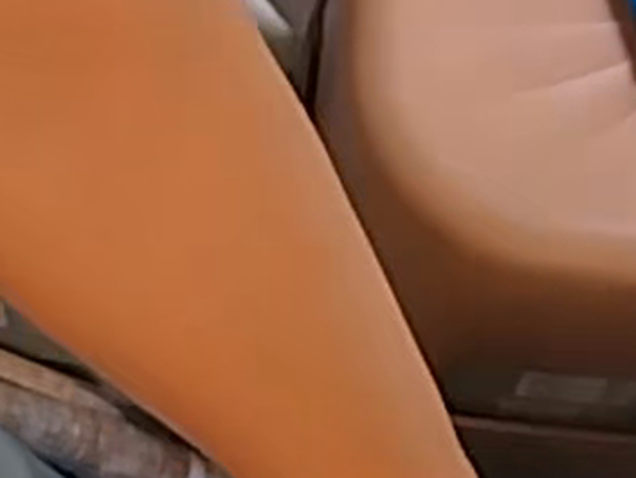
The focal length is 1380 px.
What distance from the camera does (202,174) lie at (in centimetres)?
30.3

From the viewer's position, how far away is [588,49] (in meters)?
0.620

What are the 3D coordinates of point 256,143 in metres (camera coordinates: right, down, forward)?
(-0.014, -0.022, 0.313)

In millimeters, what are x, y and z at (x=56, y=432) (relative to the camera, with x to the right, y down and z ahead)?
(-143, 106, 748)

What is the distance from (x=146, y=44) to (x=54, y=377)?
0.507m

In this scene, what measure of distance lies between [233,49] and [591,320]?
380 mm

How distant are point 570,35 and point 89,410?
1.123 ft

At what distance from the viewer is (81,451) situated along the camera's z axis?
2.487 feet

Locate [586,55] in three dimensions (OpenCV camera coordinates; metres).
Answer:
(0.118, -0.081, 0.619)

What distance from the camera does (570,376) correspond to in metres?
0.703

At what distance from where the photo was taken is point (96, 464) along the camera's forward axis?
76.5 centimetres

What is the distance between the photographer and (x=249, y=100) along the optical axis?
31.1 cm

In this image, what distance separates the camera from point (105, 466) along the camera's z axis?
0.768 m

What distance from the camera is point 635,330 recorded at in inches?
25.64

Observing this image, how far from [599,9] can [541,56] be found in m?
0.038

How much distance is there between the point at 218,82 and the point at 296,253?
0.048m

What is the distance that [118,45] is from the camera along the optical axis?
0.290 m

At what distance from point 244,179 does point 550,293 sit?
0.353 meters
